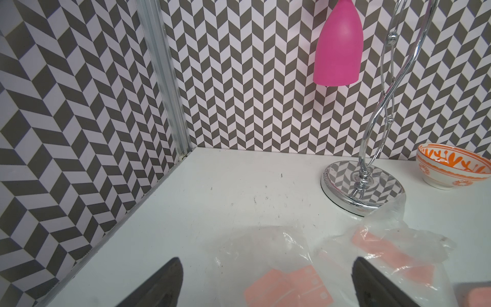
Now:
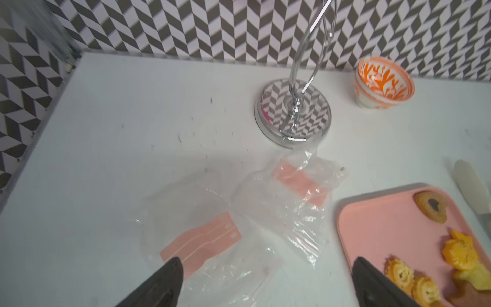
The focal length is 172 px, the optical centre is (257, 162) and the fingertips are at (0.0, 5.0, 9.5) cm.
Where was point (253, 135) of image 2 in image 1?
[322, 203]
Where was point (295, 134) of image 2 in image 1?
[364, 202]
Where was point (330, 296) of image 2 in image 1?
out of view
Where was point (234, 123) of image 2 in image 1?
[302, 192]
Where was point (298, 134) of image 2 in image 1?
[368, 202]
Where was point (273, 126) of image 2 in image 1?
[343, 193]
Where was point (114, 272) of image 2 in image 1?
out of view
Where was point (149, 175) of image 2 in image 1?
[226, 227]
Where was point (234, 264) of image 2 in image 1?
out of view
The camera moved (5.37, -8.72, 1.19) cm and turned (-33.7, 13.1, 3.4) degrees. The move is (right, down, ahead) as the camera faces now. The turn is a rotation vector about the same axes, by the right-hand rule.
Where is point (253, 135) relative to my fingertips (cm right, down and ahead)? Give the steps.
Same point in image 1: (322, 203)
Lens distortion: small, but non-square pixels can throw off triangulation
Estimated depth ≈ 32.3 cm
Right of the camera ≈ -0.8 cm
Down from the camera ≈ -4.7 cm
Offset = (right, down, depth) − fingertips = (-0.8, -4.7, 32.3) − (0.0, 5.0, 9.5) = (-0.8, -9.7, 22.8) cm
If I closed now, would that point be between the fingertips? no
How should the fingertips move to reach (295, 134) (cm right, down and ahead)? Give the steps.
Same point in image 1: (364, 202)
Lens distortion: small, but non-square pixels can throw off triangulation
Estimated depth ≈ 32.3 cm
Right of the camera ≈ 7.1 cm
Down from the camera ≈ -4.9 cm
Offset = (right, down, depth) − fingertips = (7.1, -4.9, 32.3) − (0.0, 5.0, 9.5) = (7.1, -9.9, 22.8) cm
If I closed now, would that point be between the fingertips? no
